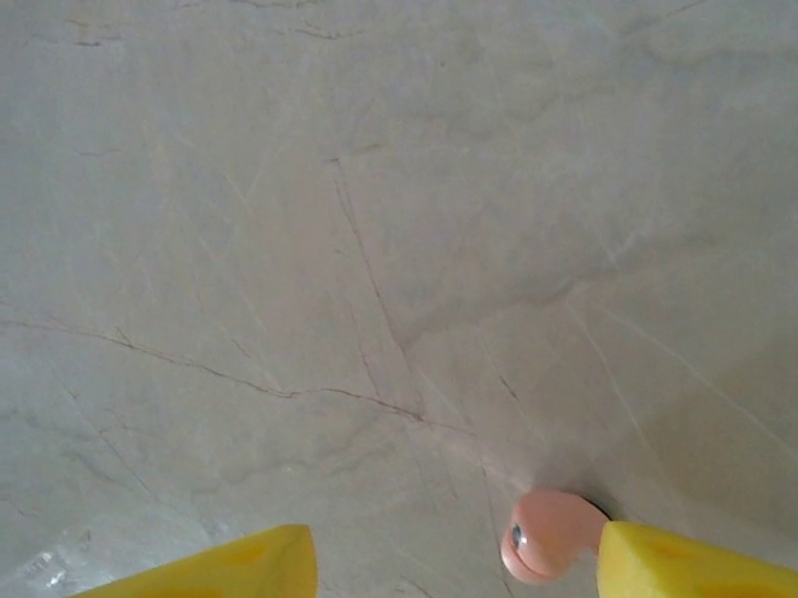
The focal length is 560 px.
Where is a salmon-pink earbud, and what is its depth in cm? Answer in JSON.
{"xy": [555, 524], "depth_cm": 10.9}
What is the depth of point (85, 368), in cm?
17.6
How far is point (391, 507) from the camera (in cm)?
13.4
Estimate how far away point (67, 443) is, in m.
0.19
